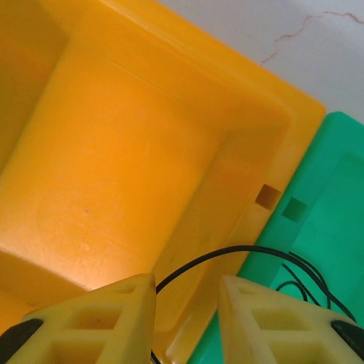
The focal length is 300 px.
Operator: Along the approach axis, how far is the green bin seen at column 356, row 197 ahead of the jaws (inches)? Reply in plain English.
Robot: The green bin seen at column 356, row 197: 3.4 inches.
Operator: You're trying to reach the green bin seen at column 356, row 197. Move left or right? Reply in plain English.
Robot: Should be right.
